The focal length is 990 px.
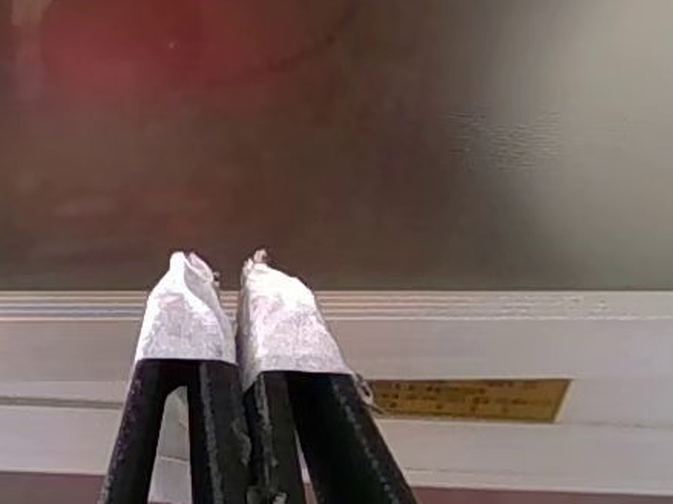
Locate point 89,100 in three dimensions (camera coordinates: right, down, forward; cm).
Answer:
(-7.4, -4.6, 29.2)

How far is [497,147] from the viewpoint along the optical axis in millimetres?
318

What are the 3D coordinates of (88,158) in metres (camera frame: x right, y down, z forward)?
(-0.078, -0.029, 0.303)

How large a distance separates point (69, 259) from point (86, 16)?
0.276 feet

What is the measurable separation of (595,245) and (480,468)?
82 millimetres

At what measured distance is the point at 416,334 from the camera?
1.073 feet

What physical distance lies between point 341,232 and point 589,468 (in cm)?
11.9

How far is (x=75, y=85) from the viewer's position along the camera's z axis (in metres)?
0.289

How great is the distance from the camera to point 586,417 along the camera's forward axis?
345 millimetres

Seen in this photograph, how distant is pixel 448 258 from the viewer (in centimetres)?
33.5

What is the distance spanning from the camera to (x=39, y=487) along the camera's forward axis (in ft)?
1.108

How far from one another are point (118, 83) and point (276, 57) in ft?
0.154

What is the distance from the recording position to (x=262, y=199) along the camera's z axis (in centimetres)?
31.5

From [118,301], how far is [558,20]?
6.32 inches

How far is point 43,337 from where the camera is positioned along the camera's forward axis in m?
0.323

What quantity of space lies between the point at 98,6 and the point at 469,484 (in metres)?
0.200

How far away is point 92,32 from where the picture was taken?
28.1 cm

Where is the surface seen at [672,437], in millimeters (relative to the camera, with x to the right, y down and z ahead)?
(108, 62, 346)
